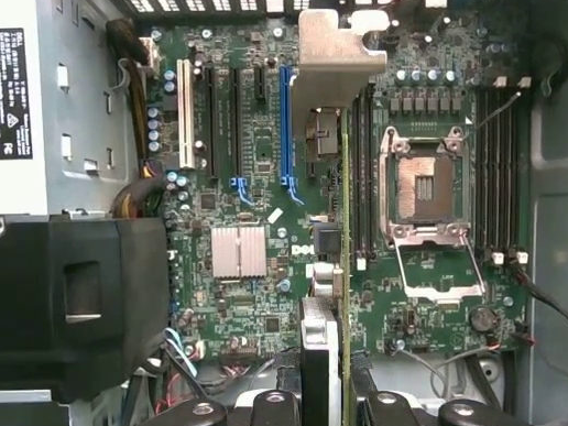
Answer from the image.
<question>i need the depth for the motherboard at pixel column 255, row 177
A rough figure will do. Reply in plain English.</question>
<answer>Maybe 37 centimetres.</answer>
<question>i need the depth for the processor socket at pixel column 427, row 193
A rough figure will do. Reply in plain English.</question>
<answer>Maybe 36 centimetres.</answer>
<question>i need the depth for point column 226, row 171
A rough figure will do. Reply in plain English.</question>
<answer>Maybe 37 centimetres.</answer>
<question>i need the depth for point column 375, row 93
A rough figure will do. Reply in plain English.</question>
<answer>Maybe 36 centimetres.</answer>
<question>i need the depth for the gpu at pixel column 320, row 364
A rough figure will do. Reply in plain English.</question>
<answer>Maybe 12 centimetres.</answer>
